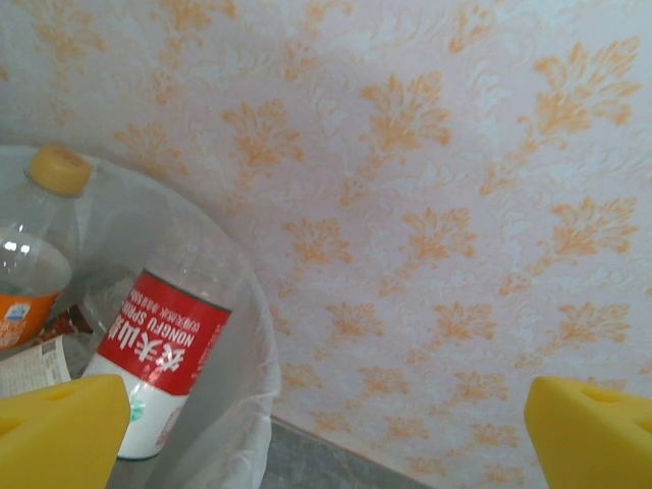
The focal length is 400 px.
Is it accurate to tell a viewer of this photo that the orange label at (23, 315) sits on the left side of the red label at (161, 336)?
Yes.

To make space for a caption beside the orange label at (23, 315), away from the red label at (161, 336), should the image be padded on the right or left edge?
Left.

